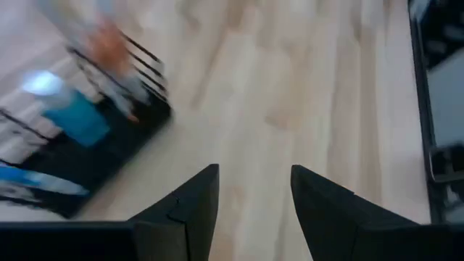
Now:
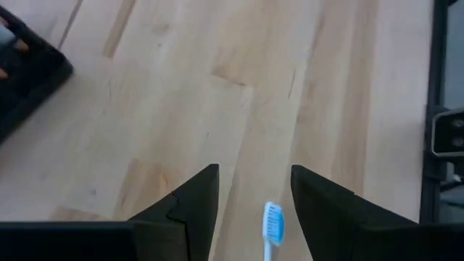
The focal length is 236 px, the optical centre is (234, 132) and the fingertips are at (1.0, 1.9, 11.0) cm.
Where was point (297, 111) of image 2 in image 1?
[327, 148]
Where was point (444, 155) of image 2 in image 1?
[441, 179]
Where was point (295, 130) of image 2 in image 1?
[327, 162]
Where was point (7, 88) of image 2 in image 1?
[136, 130]
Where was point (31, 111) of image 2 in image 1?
[140, 149]
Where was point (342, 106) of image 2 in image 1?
[359, 145]
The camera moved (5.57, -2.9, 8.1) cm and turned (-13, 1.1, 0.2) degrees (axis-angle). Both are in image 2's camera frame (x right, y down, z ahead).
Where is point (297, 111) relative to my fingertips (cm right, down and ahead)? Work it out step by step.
Same point in image 1: (327, 148)
Lens distortion: small
Corrected for the turn = (327, 148) rotated by (13, -1.1, -0.2) degrees = (323, 94)
Shift in x = 323 - 297 = 26 px
Pixels from centre = 323 - 234 = 89 px
Depth = (focal length * move right - pixels from centre * move ahead) / shift = (236 * 5.57 - 89 * 8.1) / 26 = (1314.52 - 720.9) / 26 = 593.62 / 26 = 22.8 cm
Right of the camera = (x - centre x) * depth / focal length = (297 - 234) * 22.8 / 236 = 6.1 cm
Down from the camera = (y - centre y) * depth / focal length = (111 - 132) * 22.8 / 236 = -2.0 cm
From the fingertips = (right, down, depth) - fingertips = (6.1, -2.0, 22.8) - (1.0, 1.9, 11.0) = (5.1, -3.9, 11.8) cm
Between the fingers? no
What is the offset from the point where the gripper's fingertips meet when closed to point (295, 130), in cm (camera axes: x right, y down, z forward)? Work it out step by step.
Same point in image 1: (327, 162)
Lens distortion: small
Corrected for the turn = (327, 162) rotated by (13, -1.1, -0.2) degrees = (322, 108)
Shift in x = 322 - 295 = 27 px
Pixels from centre = 322 - 234 = 88 px
Depth = (focal length * move right - pixels from centre * move ahead) / shift = (236 * 5.57 - 88 * 8.1) / 27 = (1314.52 - 712.8) / 27 = 601.72 / 27 = 22.3 cm
Right of the camera = (x - centre x) * depth / focal length = (295 - 234) * 22.3 / 236 = 5.8 cm
Down from the camera = (y - centre y) * depth / focal length = (130 - 132) * 22.3 / 236 = -0.2 cm
From the fingertips = (right, down, depth) - fingertips = (5.8, -0.2, 22.3) - (1.0, 1.9, 11.0) = (4.8, -2.1, 11.3) cm
Between the fingers? no
